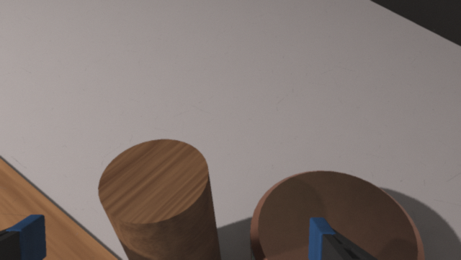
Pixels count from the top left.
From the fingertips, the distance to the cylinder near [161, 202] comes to 16 mm.
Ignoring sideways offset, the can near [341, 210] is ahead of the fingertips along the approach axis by 45 mm.
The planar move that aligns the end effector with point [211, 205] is 13 mm to the right and 8 mm up.
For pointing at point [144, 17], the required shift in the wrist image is up.
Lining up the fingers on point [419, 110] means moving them 182 mm to the right and 40 mm up.
